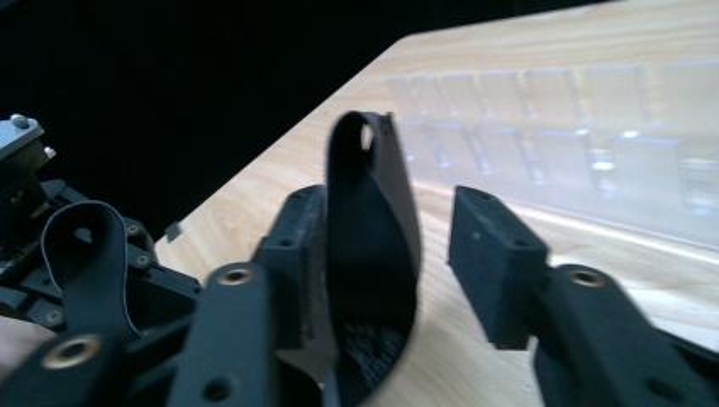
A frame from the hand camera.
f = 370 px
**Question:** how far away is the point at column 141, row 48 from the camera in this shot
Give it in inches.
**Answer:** 30.3 inches

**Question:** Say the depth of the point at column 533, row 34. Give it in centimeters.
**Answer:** 44.5 centimeters

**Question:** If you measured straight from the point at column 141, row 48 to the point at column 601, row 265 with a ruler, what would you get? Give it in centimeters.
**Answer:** 89.5 centimeters

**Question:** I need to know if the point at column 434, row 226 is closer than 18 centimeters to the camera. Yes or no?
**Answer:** No

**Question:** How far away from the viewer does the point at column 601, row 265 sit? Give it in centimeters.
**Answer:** 20.2 centimeters

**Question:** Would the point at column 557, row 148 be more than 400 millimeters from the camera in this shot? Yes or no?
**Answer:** No

